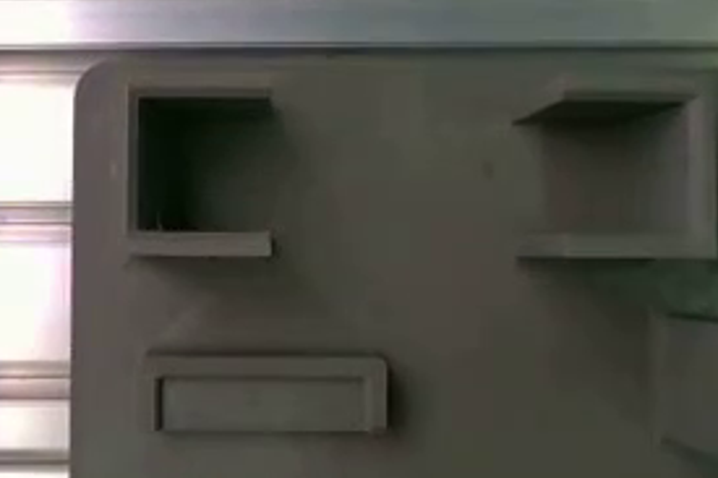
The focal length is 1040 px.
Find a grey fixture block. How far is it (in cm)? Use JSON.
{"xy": [627, 152], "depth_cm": 24.7}
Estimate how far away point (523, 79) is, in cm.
25.6
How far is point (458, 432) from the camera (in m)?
0.251
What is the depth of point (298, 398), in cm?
24.2
